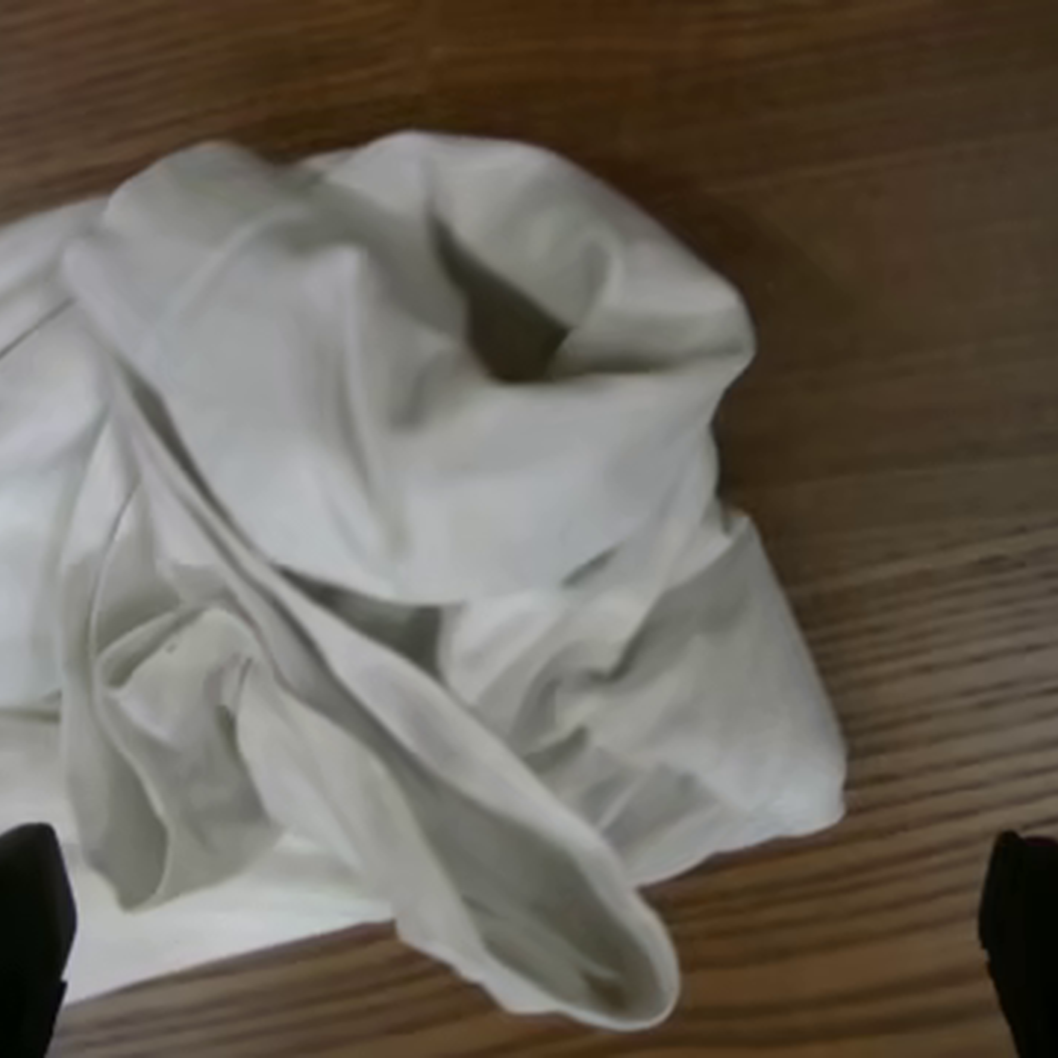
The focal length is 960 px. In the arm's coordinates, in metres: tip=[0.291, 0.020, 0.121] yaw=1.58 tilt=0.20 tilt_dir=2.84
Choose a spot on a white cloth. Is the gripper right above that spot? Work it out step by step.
White cloth: pixel (180, 539)
Going straight down, the gripper lands at: (520, 606)
Error right in the picture ≈ -0.066 m
Error up in the picture ≈ 0.010 m
Picture right, in the arm's axes = (cos(yaw), sin(yaw)) = (cos(1.58), sin(1.58)) = (-0.009, 1.000)
Picture up, in the arm's axes = (-sin(yaw), cos(yaw)) = (-1.000, -0.009)
Move = error right × picture right + error up × picture up = -0.066 × (-0.009, 1.000) + 0.010 × (-1.000, -0.009) = (-0.009, -0.066) m
New position = tip + move = (0.291, 0.020) + (-0.009, -0.066) = (0.282, -0.046) m
Distance to move = √((-0.009)² + (-0.066)²) = 0.067 m
Lined up (within 0.02 m)? 0.067 ≥ 0.02, so no
